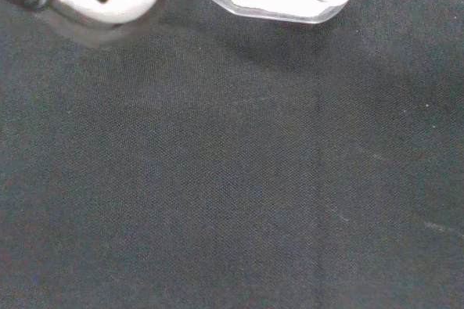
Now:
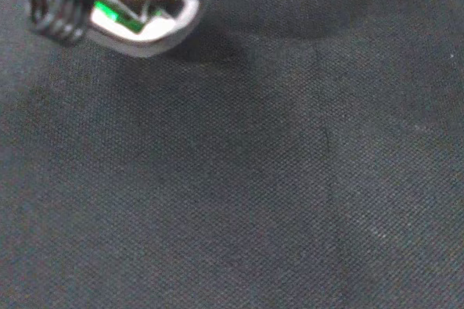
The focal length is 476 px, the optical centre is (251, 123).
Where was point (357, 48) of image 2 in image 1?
[346, 85]
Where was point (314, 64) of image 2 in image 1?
[317, 94]
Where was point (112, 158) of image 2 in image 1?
[183, 142]
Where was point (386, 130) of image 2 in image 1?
[357, 143]
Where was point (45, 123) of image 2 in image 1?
[143, 114]
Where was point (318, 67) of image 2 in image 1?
[319, 96]
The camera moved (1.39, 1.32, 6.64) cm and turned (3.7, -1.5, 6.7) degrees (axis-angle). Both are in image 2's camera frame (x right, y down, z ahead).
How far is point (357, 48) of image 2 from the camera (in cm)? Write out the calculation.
Same point in image 1: (346, 85)
Lens distortion: small
Without the rotation = (346, 85) rotated by (-3.7, 1.5, -6.7) degrees = (355, 104)
Parallax in y = 104 - 48 = 56 px
Pixels from centre = 104 - 123 = -19 px
Depth = (focal length × move down - pixels from centre × move ahead) / parallax = (476 × 1.32 - (-19) × 6.64) / 56 = (628.32 - (-126.16)) / 56 = 754.48 / 56 = 13.5 cm
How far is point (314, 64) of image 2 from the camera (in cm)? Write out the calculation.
Same point in image 1: (317, 94)
Lens distortion: small
Without the rotation = (317, 94) rotated by (-3.7, 1.5, -6.7) degrees = (328, 116)
Parallax in y = 116 - 64 = 52 px
Pixels from centre = 116 - 123 = -7 px
Depth = (focal length × move down - pixels from centre × move ahead) / parallax = (476 × 1.32 - (-7) × 6.64) / 52 = (628.32 - (-46.48)) / 52 = 674.8 / 52 = 13.0 cm
